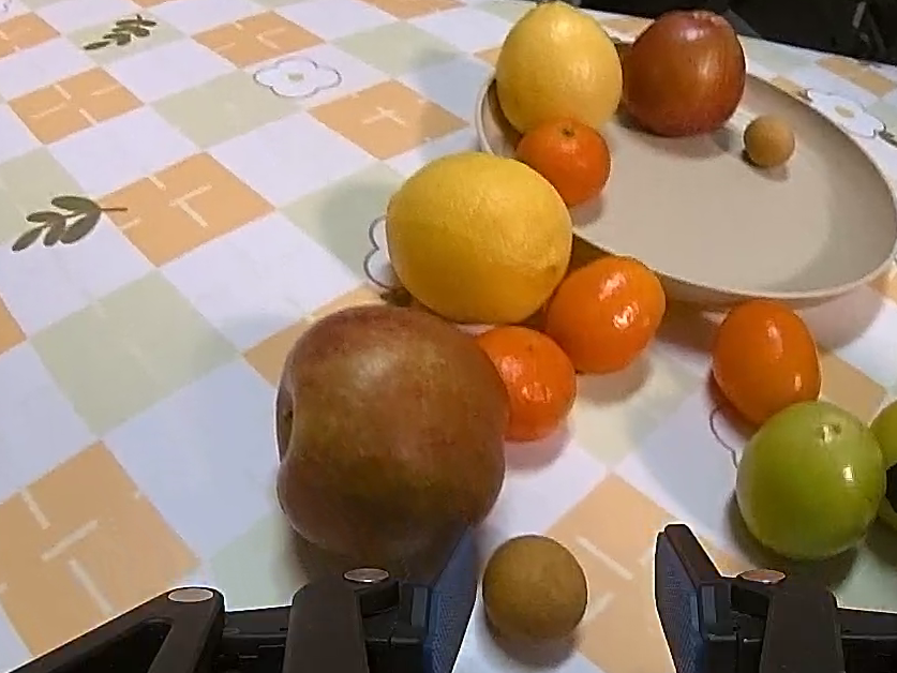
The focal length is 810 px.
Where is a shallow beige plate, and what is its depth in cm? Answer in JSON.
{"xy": [723, 229], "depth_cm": 34.3}
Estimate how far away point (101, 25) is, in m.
0.377
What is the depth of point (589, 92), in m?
0.328
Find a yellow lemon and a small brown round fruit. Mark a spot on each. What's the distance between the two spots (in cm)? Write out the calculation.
Yellow lemon: at (479, 235), depth ≈ 24.2 cm
Small brown round fruit: at (533, 583), depth ≈ 19.2 cm
Gap across the image ≈ 9.4 cm
Depth gap = 24.2 - 19.2 = 5.0 cm
Distance = √(gap across the image² + depth gap²) = √(9.4² + 5.0²) = 10.6 cm
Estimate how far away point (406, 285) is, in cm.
26.0
